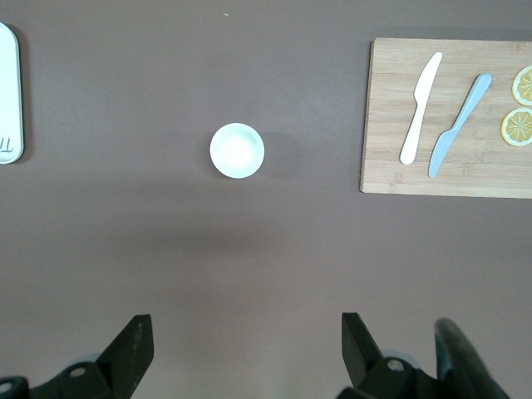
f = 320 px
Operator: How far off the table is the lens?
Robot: The camera is at 53.6 centimeters.
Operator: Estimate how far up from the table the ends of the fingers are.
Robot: I'd estimate 38.6 centimeters.
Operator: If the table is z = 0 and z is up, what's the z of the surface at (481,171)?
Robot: Its height is 1.6 centimeters.
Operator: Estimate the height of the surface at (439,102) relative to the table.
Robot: It's 1.8 centimeters up.
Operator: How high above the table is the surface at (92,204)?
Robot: It's 0.0 centimeters up.
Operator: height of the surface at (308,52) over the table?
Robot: Its height is 0.0 centimeters.
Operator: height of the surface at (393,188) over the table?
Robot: Its height is 1.6 centimeters.
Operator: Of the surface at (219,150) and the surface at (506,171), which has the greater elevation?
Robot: The surface at (219,150) is higher.
